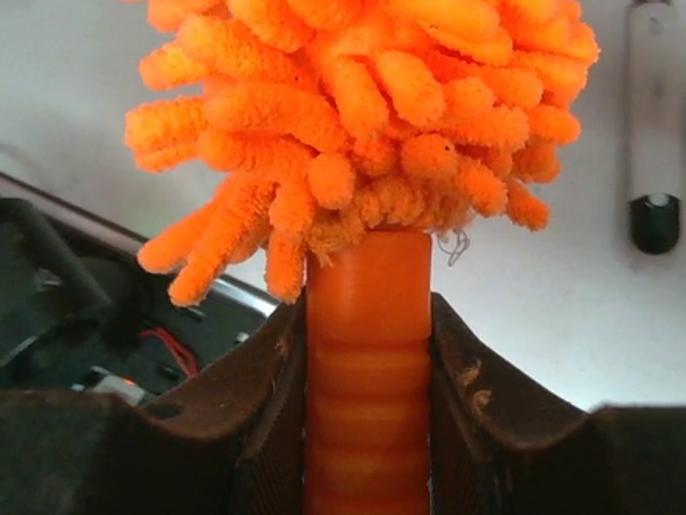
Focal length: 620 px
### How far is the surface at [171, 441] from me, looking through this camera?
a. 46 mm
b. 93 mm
a.

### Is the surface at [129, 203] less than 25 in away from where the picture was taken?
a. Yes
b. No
a.

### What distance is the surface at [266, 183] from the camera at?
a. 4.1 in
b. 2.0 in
a.

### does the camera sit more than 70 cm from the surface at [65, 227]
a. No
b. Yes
a.

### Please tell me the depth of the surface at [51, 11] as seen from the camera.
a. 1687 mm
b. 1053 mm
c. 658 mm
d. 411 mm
d.

